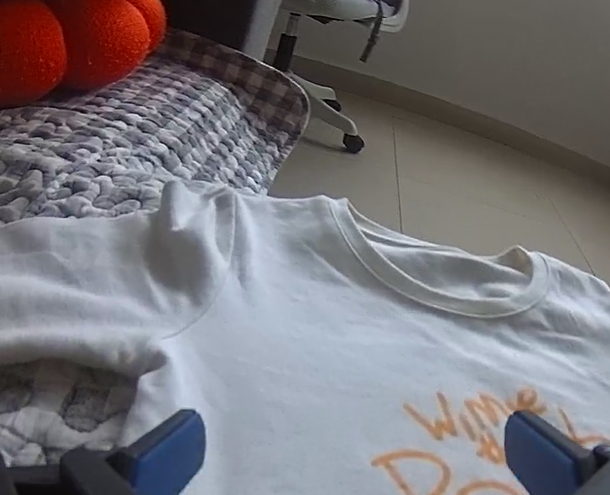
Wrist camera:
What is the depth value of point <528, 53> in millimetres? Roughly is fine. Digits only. 2008
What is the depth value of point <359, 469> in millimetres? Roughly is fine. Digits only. 199
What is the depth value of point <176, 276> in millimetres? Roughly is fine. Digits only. 258
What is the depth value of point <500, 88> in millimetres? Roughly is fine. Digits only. 2097
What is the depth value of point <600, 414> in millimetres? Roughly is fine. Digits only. 256
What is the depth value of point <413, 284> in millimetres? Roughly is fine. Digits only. 305
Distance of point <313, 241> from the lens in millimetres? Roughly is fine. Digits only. 316
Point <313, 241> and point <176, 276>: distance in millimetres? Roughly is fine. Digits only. 90
